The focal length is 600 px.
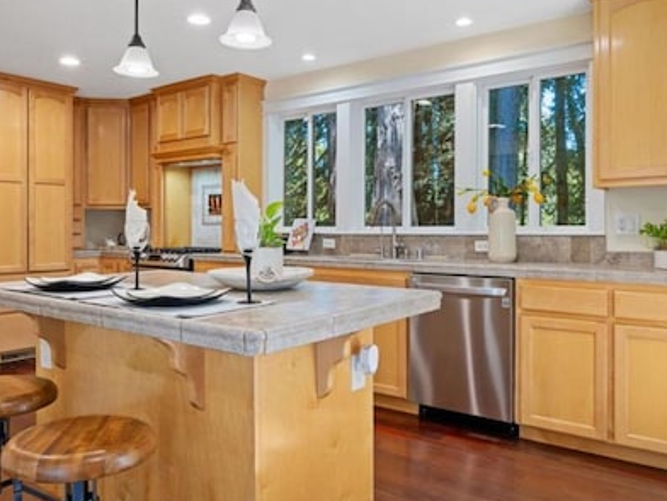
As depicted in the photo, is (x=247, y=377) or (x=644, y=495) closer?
(x=247, y=377)

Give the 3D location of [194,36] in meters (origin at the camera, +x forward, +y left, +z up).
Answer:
(3.91, 0.93, 1.43)

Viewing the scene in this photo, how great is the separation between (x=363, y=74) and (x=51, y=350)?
10.3 feet

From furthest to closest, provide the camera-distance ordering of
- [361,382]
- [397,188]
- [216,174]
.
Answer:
1. [216,174]
2. [397,188]
3. [361,382]

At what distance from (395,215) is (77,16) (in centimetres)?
254

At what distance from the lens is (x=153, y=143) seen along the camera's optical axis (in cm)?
555

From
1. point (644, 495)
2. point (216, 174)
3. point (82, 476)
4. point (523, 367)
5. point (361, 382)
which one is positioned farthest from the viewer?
point (216, 174)

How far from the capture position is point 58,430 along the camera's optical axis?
159 cm

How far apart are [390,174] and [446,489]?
8.33ft

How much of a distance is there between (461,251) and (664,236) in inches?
50.8

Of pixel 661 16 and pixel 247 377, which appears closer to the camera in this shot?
pixel 247 377

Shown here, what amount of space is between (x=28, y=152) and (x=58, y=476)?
4.37 m

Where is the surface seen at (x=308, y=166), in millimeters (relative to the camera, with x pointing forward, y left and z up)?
(5063, 213, 721)

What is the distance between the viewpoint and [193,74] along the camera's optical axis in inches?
193

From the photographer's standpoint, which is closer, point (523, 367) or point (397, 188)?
point (523, 367)

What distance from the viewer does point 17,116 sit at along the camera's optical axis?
16.2ft

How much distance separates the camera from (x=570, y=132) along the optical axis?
3762 millimetres

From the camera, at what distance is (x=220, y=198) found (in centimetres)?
529

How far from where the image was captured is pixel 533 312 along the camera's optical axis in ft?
10.7

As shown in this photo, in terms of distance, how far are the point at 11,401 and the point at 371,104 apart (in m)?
3.54

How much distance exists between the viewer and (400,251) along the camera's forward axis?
4.46 meters

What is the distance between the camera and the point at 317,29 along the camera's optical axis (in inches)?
150

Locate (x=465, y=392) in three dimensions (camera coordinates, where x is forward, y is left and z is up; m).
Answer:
(3.50, -0.75, -0.81)
